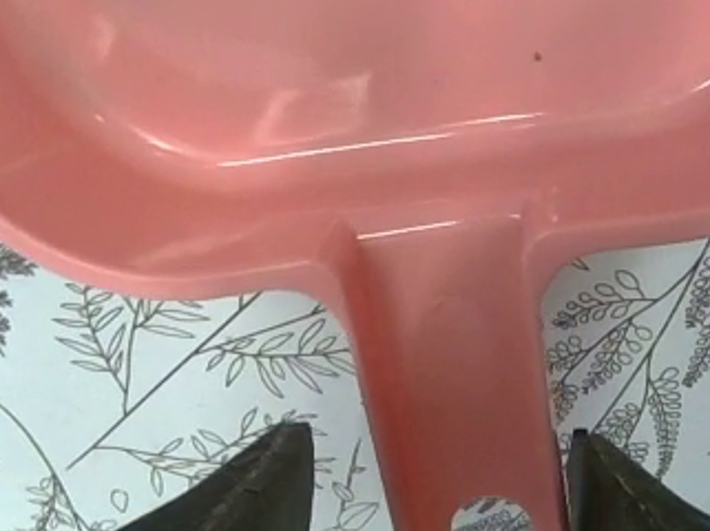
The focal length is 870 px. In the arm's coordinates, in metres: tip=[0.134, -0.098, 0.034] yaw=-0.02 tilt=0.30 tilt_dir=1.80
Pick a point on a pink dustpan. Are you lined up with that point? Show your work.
Pink dustpan: pixel (421, 27)
Going straight down, the gripper lands at: (439, 449)
Gap right in the picture ≈ -0.004 m
Gap up in the picture ≈ 0.066 m
Picture right, in the arm's axes = (cos(yaw), sin(yaw)) = (cos(-0.02), sin(-0.02)) = (1.000, -0.020)
Picture up, in the arm's axes = (-sin(yaw), cos(yaw)) = (0.020, 1.000)
Move = gap right · picture right + gap up · picture up = -0.004 · (1.000, -0.020) + 0.066 · (0.020, 1.000) = (-0.003, 0.066) m
Goal = tip + move = (0.134, -0.098) + (-0.003, 0.066) = (0.131, -0.032) m
Length of the move = √((-0.003)² + 0.066²) = 0.066 m
Lined up (within 0.02 m)? 0.066 ≥ 0.02, so no
